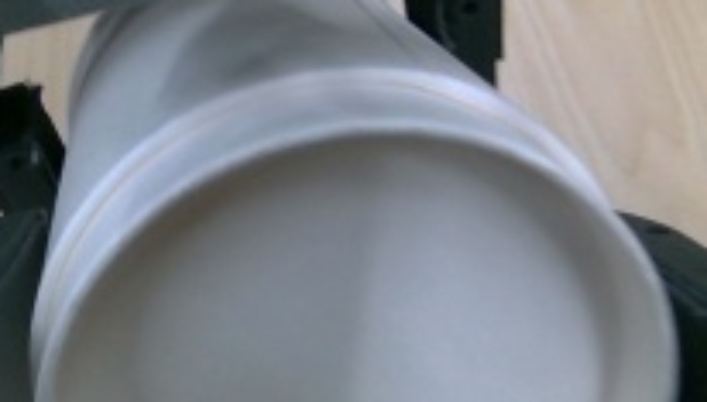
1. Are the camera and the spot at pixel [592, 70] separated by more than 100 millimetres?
yes
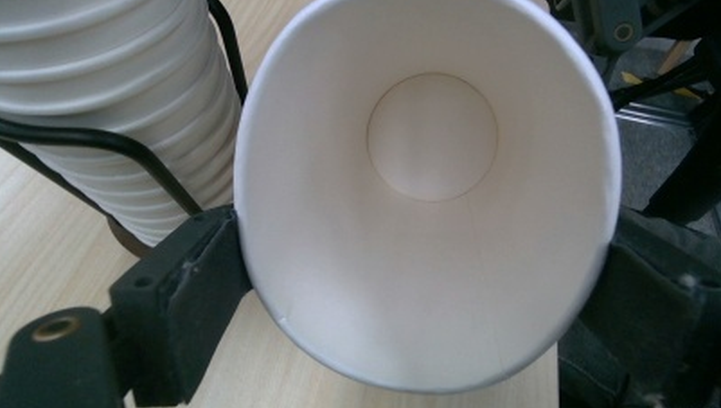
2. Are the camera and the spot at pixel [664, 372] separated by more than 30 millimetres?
yes
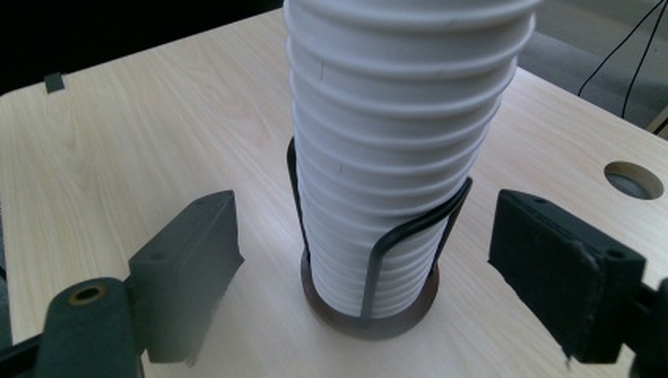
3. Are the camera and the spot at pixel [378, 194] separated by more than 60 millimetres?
yes
